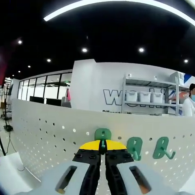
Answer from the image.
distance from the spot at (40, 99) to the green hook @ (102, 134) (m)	3.00
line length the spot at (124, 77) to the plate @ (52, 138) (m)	1.95
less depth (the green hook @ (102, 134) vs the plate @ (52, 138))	green hook
